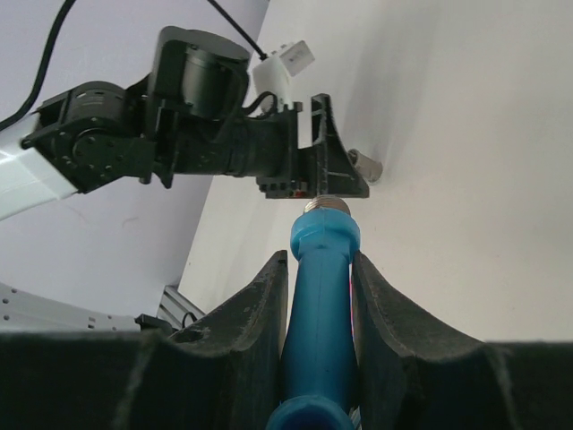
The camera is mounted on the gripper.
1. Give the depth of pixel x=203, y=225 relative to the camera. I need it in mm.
819 mm
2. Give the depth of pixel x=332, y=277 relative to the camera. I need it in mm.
126 mm
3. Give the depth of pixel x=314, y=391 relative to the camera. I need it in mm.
94 mm
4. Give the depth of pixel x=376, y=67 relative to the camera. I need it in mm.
504 mm
